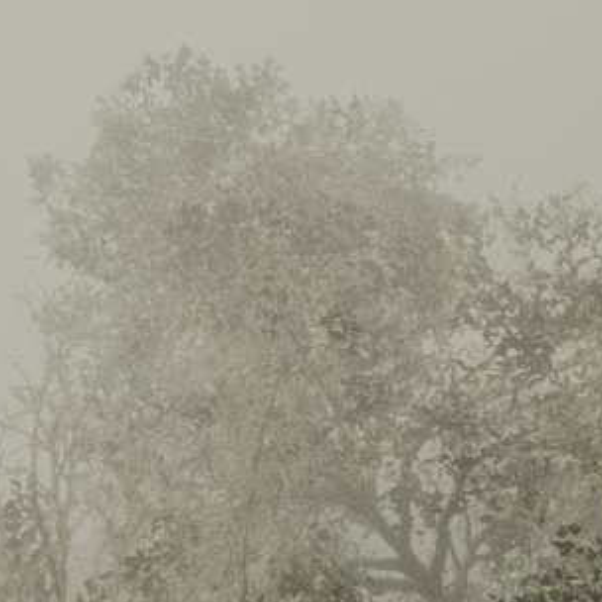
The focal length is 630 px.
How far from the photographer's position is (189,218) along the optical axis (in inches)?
330

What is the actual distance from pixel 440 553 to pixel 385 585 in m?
1.28

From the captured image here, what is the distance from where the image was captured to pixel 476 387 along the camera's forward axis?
995 cm

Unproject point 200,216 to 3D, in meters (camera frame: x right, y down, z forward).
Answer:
(-1.38, -1.16, 8.41)

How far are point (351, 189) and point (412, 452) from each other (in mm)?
5363

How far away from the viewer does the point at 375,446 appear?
9.38 m

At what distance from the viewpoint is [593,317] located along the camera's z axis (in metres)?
9.37

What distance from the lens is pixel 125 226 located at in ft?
39.1

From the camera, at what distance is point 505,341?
894cm

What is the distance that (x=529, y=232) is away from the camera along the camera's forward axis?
9.69 m

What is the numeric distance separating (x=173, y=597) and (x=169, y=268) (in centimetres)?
505

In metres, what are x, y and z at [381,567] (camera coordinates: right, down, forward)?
(1.39, 4.81, 11.99)

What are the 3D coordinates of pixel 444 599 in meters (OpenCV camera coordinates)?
(2.39, 5.07, 11.42)

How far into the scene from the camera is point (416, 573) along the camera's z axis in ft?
38.1

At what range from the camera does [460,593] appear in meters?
11.6
